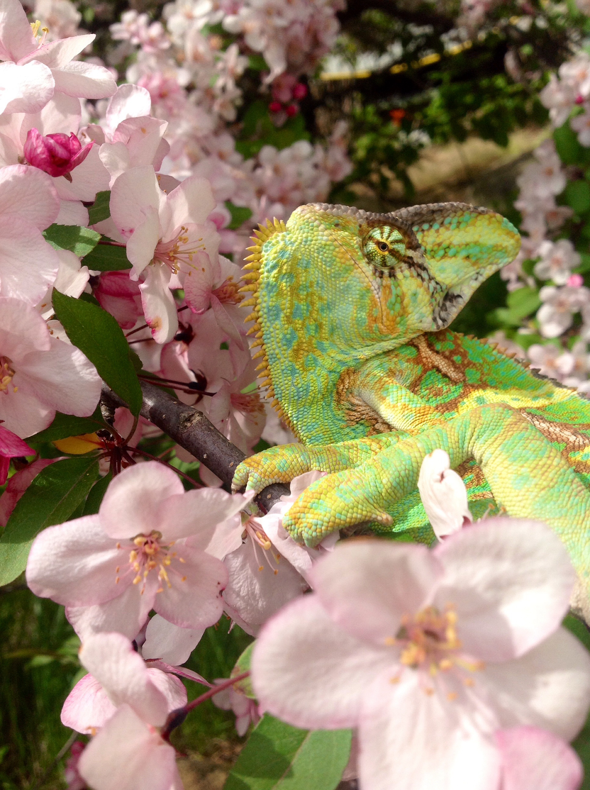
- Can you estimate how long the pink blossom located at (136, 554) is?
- 44 mm
